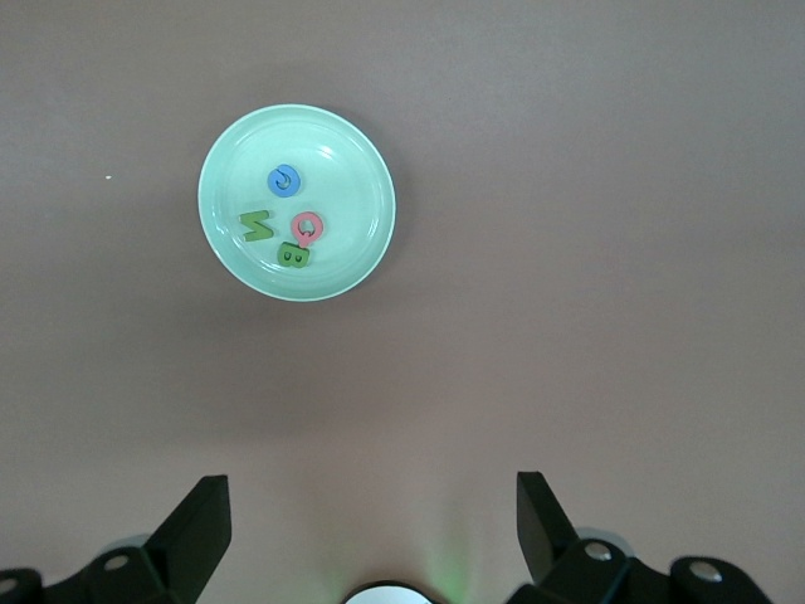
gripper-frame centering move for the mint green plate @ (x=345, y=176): 48 mm to the left / 151 mm up
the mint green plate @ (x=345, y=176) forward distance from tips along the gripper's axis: 361 mm
